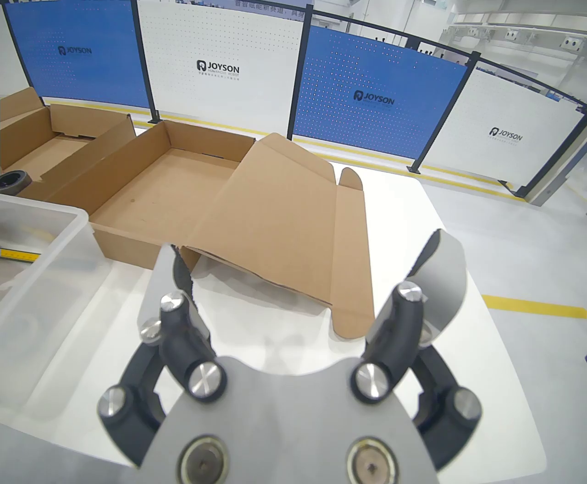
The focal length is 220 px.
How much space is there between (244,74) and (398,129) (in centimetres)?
163.2

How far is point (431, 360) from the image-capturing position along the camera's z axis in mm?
76

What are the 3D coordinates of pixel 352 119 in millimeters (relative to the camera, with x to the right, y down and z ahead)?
(603, -1175, 2234)

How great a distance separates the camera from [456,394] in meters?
0.062

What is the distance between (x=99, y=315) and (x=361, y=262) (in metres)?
0.368

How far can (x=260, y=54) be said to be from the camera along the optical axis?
1.906 m

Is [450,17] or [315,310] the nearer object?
[315,310]

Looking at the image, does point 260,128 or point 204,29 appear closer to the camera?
point 204,29

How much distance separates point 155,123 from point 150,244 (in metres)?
2.770

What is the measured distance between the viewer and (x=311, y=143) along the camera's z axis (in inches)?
96.61

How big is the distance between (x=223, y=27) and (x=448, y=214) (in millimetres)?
2572

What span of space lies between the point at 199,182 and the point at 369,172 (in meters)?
0.422

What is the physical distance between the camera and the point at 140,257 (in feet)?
0.924

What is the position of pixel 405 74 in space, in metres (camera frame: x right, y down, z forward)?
(1.000, -1.423, 1.894)

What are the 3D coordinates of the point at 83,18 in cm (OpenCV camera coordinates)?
(-193.2, -197.8, 170.1)

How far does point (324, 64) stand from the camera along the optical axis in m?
1.914

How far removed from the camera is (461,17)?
2.288m

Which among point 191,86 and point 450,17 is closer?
point 191,86

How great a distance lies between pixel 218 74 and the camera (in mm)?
2043

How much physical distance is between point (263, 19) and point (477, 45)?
255.2 centimetres

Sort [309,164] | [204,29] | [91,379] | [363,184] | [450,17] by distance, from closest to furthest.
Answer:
[91,379] < [309,164] < [363,184] < [204,29] < [450,17]

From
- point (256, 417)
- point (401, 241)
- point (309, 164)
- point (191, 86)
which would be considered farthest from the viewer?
point (191, 86)

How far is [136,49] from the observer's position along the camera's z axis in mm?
1906
